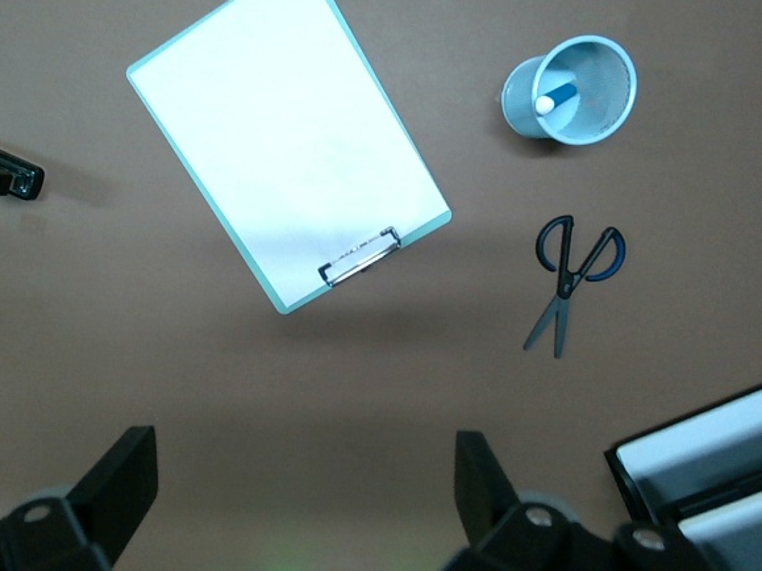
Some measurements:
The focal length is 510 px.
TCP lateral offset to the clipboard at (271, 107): left: 6.1 cm
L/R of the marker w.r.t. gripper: right
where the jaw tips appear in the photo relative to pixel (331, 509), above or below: above
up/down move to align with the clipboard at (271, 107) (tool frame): up: 17.3 cm
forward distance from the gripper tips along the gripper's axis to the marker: 27.2 cm
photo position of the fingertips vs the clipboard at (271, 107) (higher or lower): lower
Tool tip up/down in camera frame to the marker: up
